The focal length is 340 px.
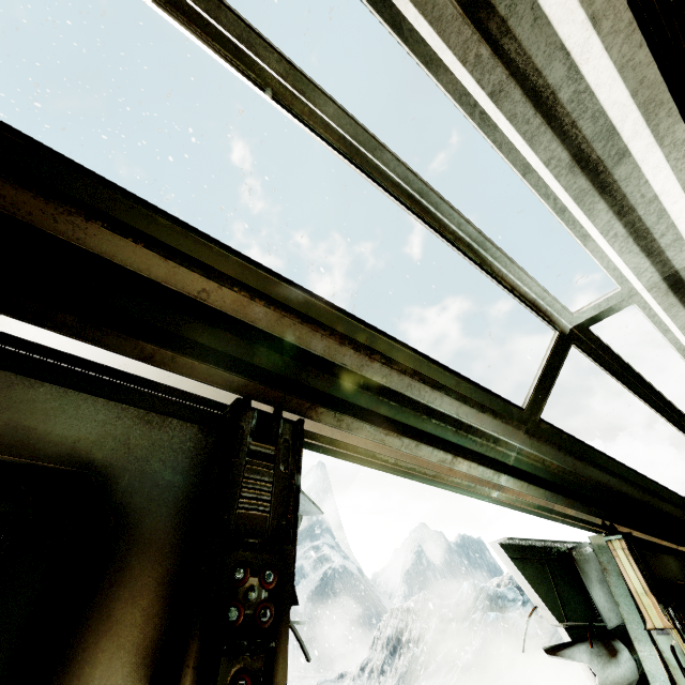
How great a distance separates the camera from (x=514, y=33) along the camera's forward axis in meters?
1.21

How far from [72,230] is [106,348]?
1.31ft

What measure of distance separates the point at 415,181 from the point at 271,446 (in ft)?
4.40

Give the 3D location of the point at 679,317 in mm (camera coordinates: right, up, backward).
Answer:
(2267, 169, -2307)

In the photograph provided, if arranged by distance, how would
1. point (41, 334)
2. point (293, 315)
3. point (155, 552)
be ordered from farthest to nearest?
point (293, 315), point (41, 334), point (155, 552)

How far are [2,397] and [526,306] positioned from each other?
8.10ft

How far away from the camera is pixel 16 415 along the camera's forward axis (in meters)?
1.01

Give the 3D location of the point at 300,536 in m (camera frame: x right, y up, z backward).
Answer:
(-7.38, -33.89, -59.75)

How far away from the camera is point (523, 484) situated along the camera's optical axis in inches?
96.3

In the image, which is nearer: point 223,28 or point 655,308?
point 223,28

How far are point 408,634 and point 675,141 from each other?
26611 mm

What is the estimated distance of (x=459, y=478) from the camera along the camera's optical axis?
7.01 ft

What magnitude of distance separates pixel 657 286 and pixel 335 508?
78.9m

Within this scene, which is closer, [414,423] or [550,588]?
[414,423]

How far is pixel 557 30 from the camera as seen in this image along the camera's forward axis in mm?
1204

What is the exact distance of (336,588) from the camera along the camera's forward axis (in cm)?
4278

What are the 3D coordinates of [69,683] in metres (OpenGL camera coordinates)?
(-0.65, -0.81, -0.82)

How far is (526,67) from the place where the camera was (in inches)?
50.5

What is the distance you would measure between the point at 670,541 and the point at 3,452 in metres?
5.83

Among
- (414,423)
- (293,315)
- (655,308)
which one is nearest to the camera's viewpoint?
(293,315)

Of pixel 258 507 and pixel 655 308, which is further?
pixel 655 308

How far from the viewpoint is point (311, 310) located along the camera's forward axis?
152cm

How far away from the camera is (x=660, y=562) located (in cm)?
348
